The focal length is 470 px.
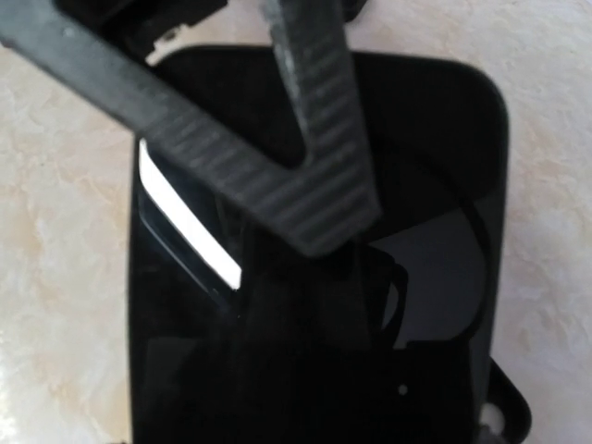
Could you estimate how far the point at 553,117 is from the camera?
0.305 meters

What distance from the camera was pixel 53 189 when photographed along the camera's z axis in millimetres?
252

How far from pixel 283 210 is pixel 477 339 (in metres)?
0.046

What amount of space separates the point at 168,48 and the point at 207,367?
0.931ft

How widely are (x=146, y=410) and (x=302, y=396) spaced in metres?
0.031

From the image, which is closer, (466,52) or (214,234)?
(214,234)

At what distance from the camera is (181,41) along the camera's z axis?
0.323 meters

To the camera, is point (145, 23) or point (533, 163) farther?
point (533, 163)

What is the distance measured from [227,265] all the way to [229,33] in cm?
28.4

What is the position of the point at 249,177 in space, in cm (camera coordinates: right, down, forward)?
(-0.7, -0.7, 7.6)

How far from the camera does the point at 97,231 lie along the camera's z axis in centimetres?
24.0

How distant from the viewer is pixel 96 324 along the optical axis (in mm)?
214

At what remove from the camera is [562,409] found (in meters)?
0.201

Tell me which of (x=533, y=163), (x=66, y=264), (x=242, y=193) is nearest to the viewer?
(x=242, y=193)

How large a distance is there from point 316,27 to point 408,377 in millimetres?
65

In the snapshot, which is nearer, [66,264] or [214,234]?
[214,234]

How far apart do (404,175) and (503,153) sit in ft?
0.069

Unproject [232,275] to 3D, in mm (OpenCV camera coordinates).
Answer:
(-11, 10, 88)

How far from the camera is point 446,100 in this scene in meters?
0.088

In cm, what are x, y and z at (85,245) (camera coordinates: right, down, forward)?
(-10.8, 1.2, 23.5)

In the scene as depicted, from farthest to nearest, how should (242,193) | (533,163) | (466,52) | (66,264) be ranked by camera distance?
(466,52), (533,163), (66,264), (242,193)

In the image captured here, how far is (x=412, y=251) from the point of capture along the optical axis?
8.8 centimetres

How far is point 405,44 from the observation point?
0.334 m
